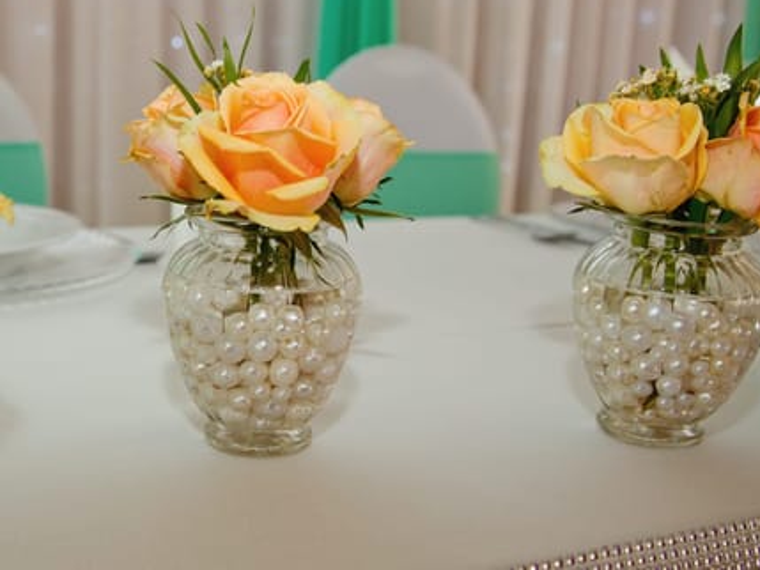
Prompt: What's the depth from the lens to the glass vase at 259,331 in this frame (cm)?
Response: Maybe 75.7 cm.

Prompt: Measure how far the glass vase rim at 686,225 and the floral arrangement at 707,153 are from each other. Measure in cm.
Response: It comes to 4.1 cm.

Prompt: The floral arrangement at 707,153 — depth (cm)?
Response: The camera is 78.1 cm from the floral arrangement at 707,153.

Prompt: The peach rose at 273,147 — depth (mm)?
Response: Estimated at 722 mm.

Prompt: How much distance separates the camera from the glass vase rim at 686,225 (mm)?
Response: Approximately 799 mm.

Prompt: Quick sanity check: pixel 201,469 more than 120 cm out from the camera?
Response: No.

